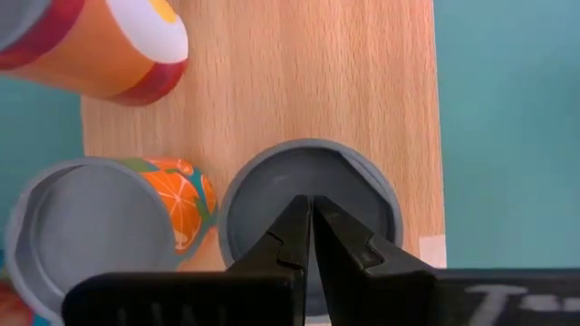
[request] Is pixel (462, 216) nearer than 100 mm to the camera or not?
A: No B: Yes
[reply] A
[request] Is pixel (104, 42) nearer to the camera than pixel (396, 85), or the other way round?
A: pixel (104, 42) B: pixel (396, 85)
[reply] A
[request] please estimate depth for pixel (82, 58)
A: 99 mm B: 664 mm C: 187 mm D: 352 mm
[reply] A
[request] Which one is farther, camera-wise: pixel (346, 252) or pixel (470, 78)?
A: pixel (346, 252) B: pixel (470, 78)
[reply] B
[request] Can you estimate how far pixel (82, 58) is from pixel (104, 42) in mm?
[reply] 9 mm
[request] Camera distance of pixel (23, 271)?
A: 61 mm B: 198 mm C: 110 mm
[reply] C
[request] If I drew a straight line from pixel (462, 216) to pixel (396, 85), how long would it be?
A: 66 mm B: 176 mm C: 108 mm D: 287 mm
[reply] C
